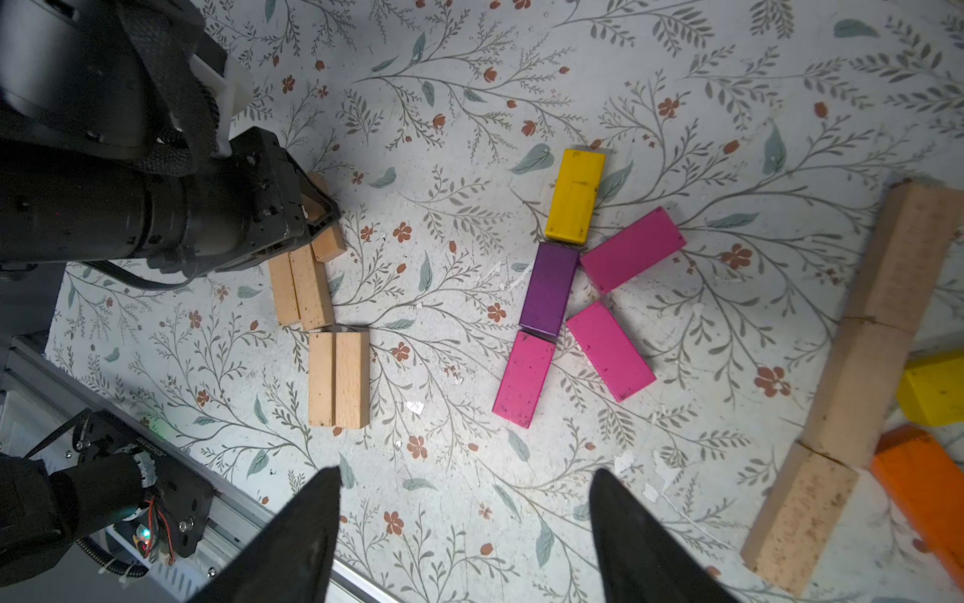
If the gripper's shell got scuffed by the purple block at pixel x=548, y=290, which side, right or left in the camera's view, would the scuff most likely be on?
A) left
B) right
B)

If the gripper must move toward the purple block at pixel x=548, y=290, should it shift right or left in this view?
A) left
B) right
B)

